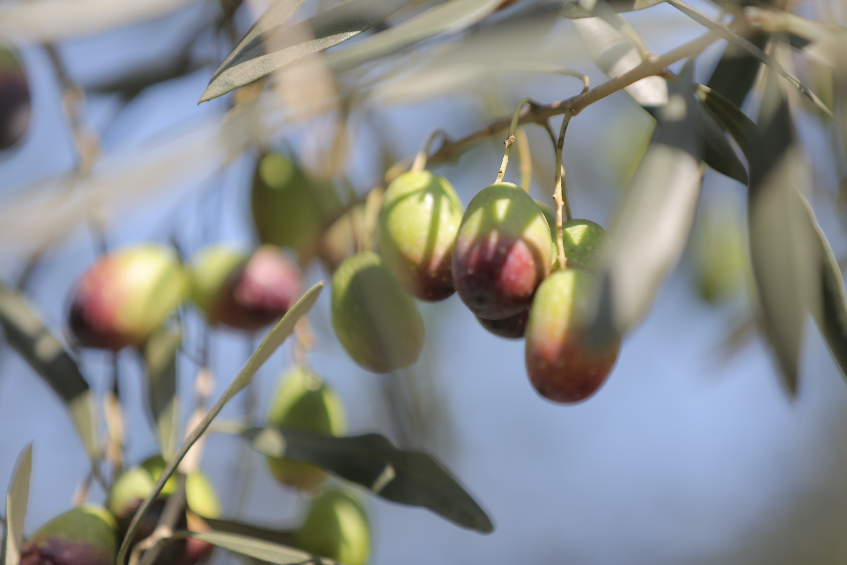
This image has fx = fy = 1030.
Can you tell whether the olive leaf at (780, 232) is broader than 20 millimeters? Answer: no
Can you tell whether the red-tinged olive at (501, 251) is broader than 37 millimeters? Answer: no
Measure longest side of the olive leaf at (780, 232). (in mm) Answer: 48 millimeters
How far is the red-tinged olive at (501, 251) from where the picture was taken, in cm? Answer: 16.9 centimeters
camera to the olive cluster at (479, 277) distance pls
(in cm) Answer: 17.0 centimeters
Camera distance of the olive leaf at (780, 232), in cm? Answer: 15.5 centimeters
